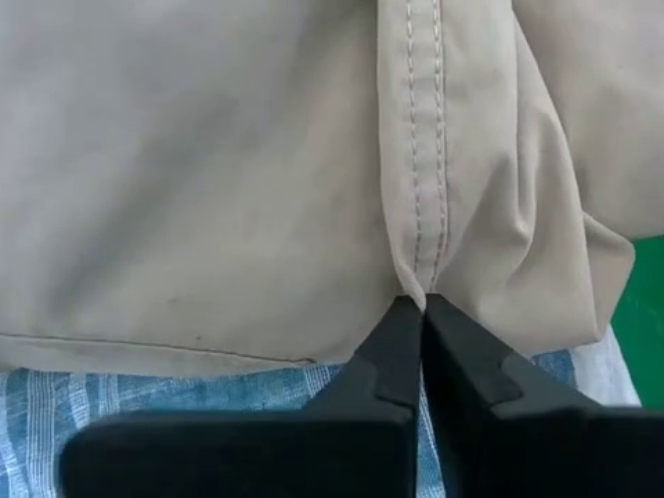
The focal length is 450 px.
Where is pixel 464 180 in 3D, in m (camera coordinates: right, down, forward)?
(0.032, -0.016, 0.105)

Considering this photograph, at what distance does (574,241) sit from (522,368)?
66 mm

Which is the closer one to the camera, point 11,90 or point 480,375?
point 480,375

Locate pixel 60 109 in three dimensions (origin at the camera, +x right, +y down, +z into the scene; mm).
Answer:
(-73, -38, 125)

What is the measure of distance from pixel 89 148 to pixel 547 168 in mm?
125

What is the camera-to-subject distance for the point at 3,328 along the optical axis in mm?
124

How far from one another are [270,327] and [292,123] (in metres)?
0.06

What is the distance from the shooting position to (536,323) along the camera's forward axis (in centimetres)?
11.6

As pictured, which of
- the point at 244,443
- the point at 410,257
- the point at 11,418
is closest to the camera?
the point at 244,443

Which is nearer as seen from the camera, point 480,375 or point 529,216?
point 480,375

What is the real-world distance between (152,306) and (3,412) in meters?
0.07

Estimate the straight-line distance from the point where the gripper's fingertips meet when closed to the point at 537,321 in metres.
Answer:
0.04

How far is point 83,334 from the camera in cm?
12.5

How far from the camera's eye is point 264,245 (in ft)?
0.40

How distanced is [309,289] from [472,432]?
2.51 inches

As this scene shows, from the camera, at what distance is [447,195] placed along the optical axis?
105 mm

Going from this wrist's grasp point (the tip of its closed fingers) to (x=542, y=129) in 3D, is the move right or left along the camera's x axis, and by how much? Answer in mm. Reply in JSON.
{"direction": "right", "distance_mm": 40}

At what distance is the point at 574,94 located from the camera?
13.0 centimetres

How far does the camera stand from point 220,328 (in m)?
0.12

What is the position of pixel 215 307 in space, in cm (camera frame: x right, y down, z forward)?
(-3.1, 1.6, 12.3)

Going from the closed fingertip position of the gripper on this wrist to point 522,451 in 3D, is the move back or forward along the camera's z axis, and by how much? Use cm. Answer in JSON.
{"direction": "back", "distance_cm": 5.8}

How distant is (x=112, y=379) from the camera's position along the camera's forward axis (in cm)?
14.5

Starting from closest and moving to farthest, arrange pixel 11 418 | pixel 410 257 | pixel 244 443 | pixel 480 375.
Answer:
pixel 244 443 → pixel 480 375 → pixel 410 257 → pixel 11 418

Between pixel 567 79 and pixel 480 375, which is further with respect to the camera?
pixel 567 79

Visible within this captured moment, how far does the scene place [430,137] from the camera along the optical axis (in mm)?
105

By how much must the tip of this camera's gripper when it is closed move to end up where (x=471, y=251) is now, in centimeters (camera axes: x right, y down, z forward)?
(1.7, -1.8, 0.4)

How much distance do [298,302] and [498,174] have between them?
0.06 meters
